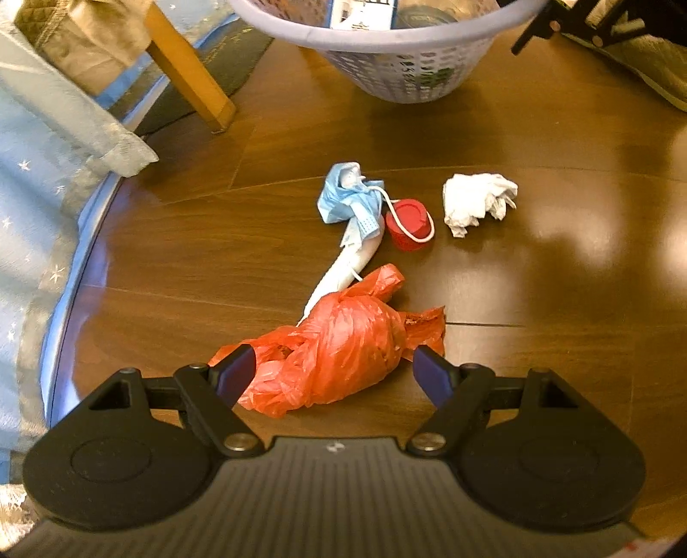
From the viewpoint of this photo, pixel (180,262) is 0.367 m away.
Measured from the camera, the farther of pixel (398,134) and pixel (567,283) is pixel (398,134).
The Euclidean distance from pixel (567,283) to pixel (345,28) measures 0.232 m.
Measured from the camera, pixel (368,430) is 0.215 m away.
